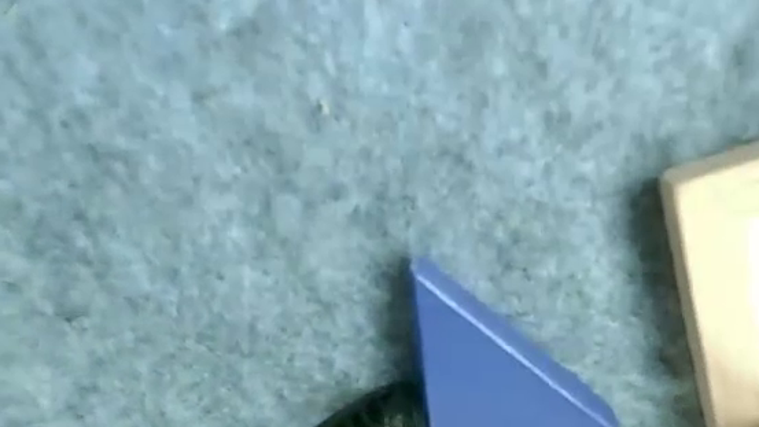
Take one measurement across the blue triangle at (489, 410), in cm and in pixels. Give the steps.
True span: about 3.1 cm
Edge pixels: (427, 417), (601, 398)
Span in pixels = sqrt((601 - 427)^2 + (417 - 398)^2) = 175 px
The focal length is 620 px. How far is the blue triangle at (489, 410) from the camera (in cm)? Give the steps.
Depth = focal length * true span / span in pixels = 620 * 3.1 / 175 = 11.0 cm
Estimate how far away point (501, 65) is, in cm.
9.3
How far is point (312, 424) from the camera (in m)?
0.12
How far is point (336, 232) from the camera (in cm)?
10.3
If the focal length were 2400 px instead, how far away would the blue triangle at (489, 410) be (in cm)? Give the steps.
Depth = focal length * true span / span in pixels = 2400 * 3.1 / 175 = 42.5 cm
